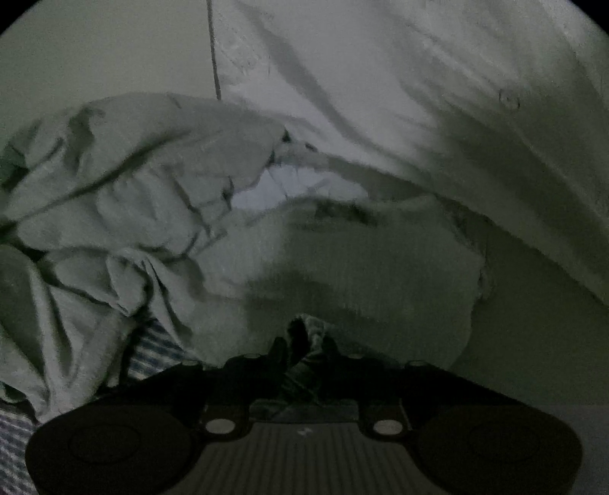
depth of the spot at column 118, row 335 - 15.0 centimeters
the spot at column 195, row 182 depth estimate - 23.9 centimeters
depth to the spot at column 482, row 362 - 20.7 centimeters
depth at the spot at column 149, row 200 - 20.7 centimeters
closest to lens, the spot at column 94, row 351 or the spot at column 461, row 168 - the spot at column 94, row 351
